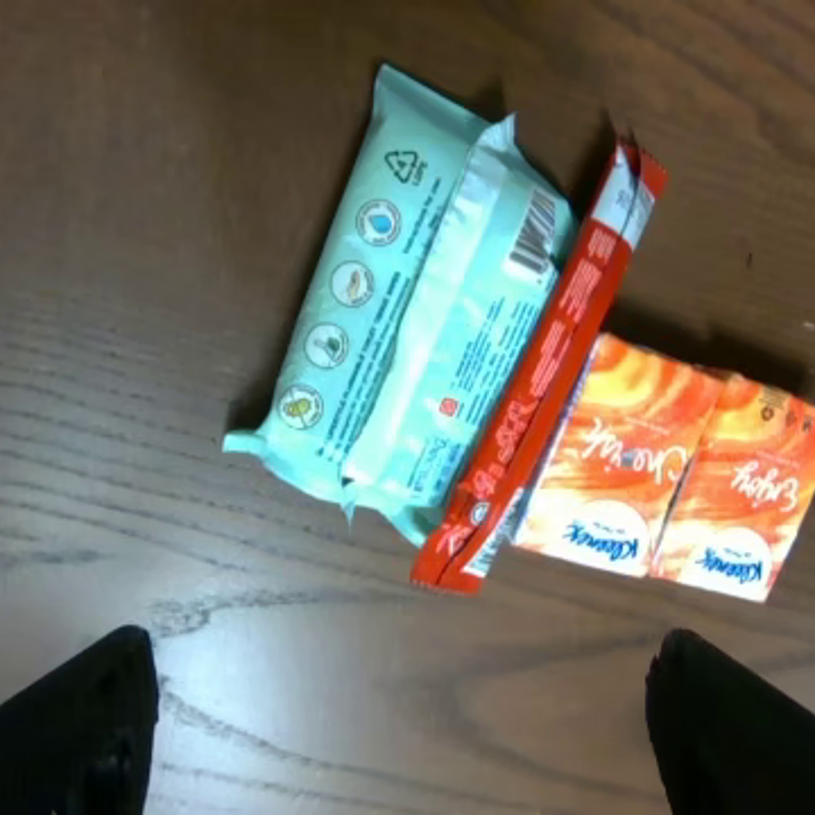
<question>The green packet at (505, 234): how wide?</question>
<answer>Roughly 0.037 metres.</answer>
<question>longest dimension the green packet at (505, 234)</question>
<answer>Roughly 0.117 metres.</answer>
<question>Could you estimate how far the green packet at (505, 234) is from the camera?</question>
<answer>Roughly 0.214 metres.</answer>
